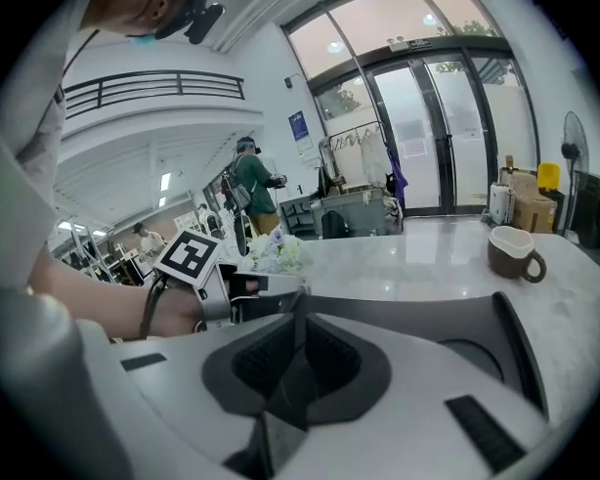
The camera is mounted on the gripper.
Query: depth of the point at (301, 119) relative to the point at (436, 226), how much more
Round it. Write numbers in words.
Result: Forty-three centimetres
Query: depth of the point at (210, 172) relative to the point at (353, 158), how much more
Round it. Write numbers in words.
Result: Two hundred thirteen centimetres
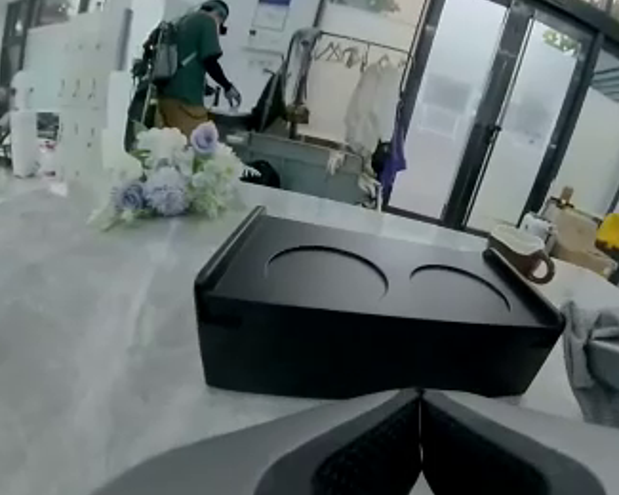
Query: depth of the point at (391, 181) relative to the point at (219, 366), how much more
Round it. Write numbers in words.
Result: Two hundred thirty centimetres
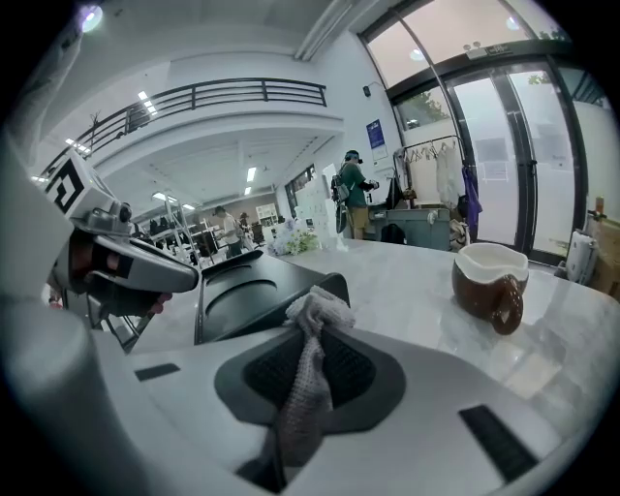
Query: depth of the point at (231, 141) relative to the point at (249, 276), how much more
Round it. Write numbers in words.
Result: Two hundred eleven centimetres
